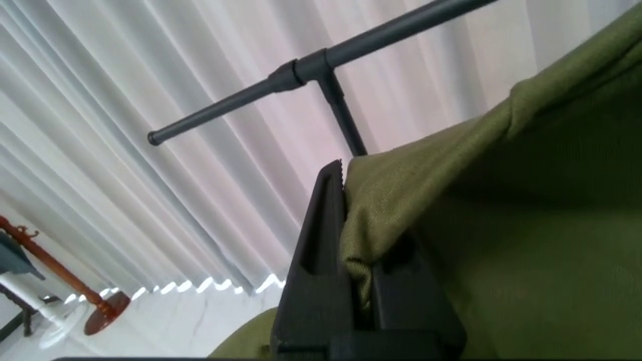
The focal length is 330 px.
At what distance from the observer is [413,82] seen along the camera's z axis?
3.403ft

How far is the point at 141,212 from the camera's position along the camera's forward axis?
1771 mm

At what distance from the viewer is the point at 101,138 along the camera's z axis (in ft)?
4.73

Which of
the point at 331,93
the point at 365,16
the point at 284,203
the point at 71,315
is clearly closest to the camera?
the point at 331,93

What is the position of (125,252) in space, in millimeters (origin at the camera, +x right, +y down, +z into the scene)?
(-1259, 455, 2091)

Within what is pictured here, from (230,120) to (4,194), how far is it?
163.2 centimetres

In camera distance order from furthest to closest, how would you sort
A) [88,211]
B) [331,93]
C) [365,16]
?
[88,211], [365,16], [331,93]

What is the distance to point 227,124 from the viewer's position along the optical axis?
1291 millimetres

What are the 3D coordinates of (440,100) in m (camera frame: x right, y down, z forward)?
(0.394, -0.265, 1.051)

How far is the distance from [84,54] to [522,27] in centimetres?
146.7

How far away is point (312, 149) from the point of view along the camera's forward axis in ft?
4.30

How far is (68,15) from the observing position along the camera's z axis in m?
1.10

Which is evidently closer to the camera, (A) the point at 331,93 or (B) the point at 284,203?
(A) the point at 331,93

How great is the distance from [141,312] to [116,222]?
726mm

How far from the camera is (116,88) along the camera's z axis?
1.29 m

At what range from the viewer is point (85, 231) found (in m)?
1.98

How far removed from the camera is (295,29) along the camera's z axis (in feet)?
3.19

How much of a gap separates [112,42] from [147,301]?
5.848 ft

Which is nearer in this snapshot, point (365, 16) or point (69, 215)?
point (365, 16)

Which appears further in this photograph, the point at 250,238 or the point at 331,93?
the point at 250,238

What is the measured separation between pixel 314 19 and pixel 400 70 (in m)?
0.31

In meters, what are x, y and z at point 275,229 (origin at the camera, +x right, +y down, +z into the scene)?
(-0.215, 0.229, 1.586)

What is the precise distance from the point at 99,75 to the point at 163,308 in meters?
1.52
